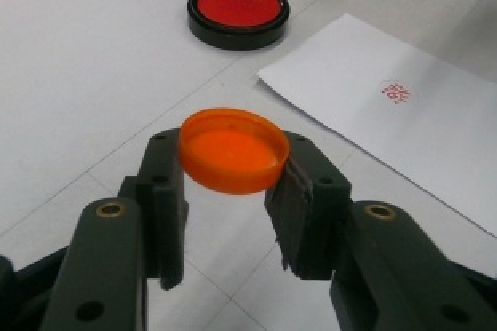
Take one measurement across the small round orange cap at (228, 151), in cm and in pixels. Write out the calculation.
Actual size ~ 2.7 cm
Endpoints: (179, 151), (290, 151)
Apparent size = 290 - 179 = 111 px
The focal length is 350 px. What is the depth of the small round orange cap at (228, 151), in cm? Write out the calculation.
Distance from the camera = focal length * actual size / apparent size = 350 * 2.7 / 111 = 8.5 cm
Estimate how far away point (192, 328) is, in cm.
13.2
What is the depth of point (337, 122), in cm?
19.0
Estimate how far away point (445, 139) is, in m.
0.186
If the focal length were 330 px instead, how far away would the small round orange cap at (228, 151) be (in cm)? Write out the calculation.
Distance from the camera = focal length * actual size / apparent size = 330 * 2.7 / 111 = 8.0 cm
